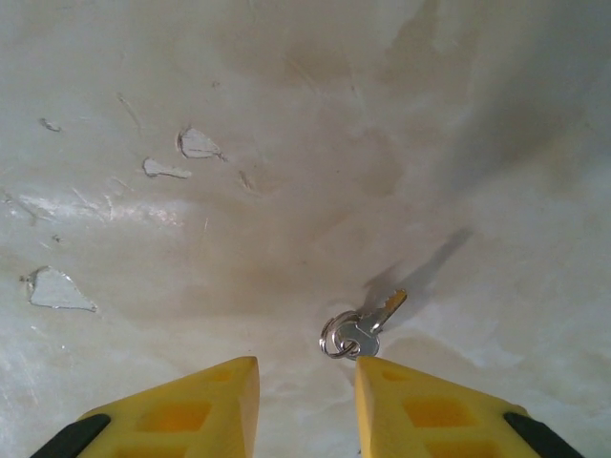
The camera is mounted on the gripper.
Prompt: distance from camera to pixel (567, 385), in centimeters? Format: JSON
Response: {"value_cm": 13.6}

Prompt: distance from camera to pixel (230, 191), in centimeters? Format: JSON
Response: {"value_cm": 9.2}

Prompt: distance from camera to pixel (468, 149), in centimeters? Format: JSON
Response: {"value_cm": 9.3}

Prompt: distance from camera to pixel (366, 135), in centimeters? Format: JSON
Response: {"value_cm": 8.9}

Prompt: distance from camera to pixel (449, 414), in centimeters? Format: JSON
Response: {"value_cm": 7.2}

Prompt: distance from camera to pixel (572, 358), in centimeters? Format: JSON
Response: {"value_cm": 13.0}

